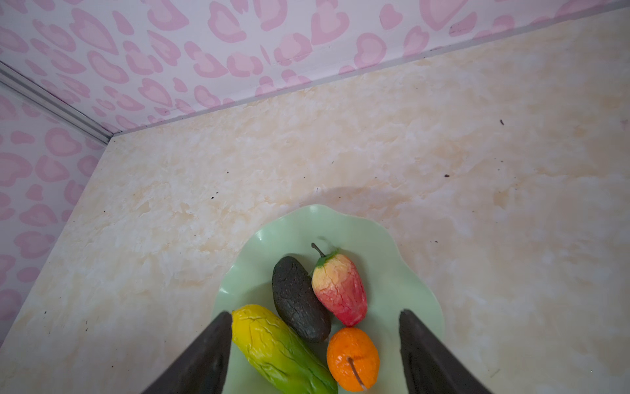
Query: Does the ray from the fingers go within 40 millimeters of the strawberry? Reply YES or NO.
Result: NO
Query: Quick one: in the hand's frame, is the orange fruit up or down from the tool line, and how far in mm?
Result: down: 127
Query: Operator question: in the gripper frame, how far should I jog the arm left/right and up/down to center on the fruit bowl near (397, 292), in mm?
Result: right: 82 and down: 83
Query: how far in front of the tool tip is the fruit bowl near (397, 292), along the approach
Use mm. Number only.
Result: 87
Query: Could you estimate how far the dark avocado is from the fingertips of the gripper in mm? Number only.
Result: 148
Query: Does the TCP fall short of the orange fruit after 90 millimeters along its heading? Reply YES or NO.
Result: NO
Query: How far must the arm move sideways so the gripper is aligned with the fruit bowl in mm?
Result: right: 82
